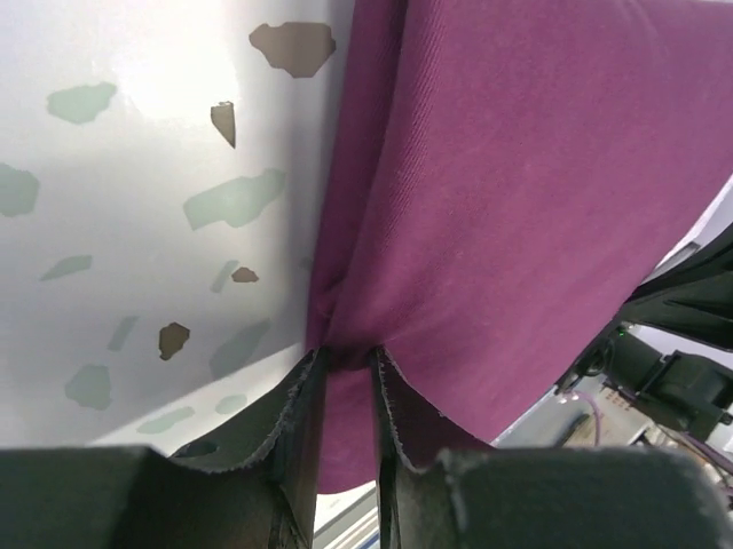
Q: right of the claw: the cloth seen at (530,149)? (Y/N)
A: Y
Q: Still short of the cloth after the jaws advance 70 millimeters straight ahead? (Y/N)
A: N
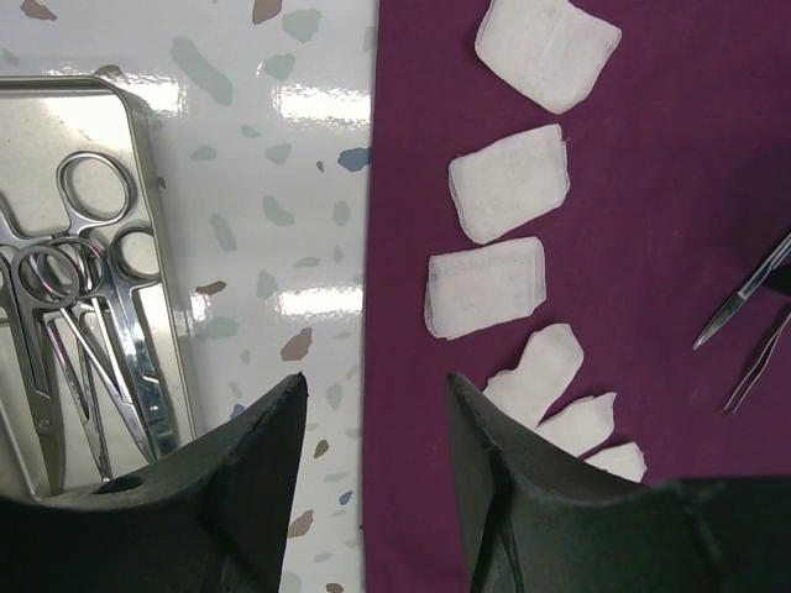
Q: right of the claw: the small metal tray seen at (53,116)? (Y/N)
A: N
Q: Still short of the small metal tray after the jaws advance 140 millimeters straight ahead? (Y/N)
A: N
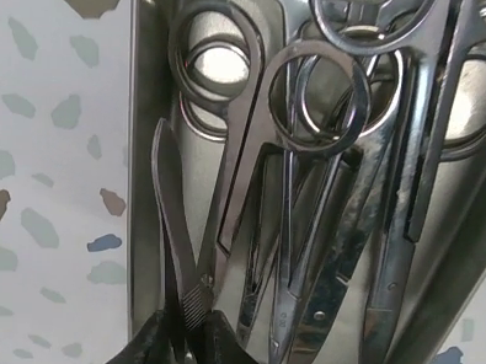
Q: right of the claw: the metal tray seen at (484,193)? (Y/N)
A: Y
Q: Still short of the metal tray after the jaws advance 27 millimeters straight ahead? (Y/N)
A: N
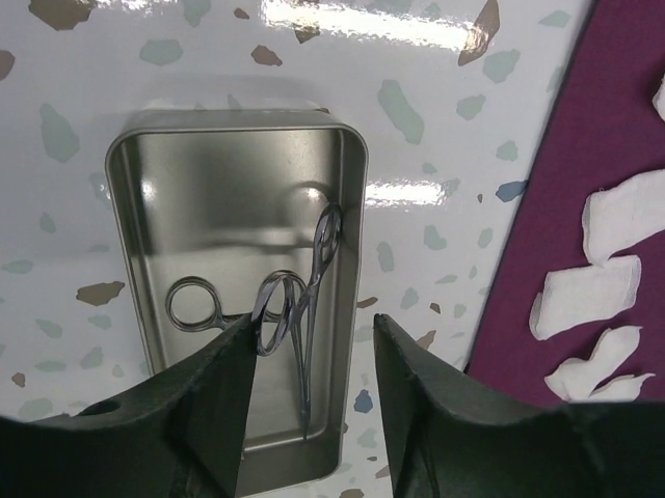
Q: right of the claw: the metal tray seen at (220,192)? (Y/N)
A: N
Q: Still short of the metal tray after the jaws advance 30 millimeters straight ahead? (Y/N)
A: Y
